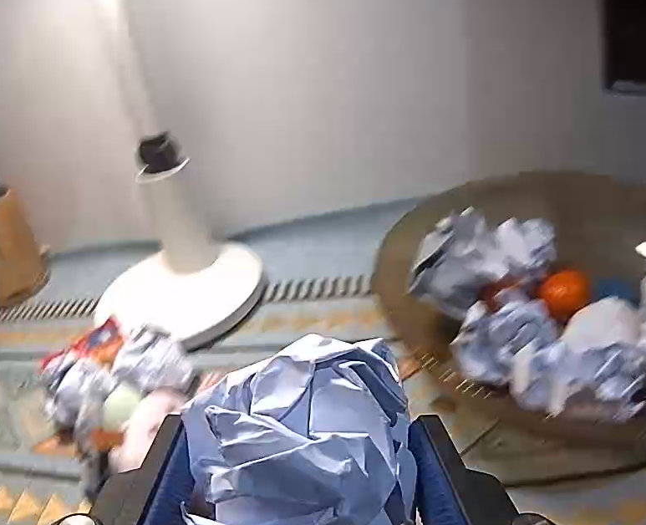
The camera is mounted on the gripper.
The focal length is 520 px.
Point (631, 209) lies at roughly 14.5 in from the camera.
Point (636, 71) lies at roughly 11.8 in from the camera.
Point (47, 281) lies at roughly 21.4 in from the camera.
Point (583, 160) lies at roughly 17.6 in from the camera.
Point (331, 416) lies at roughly 4.1 in from the camera.
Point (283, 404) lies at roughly 4.3 in from the camera.
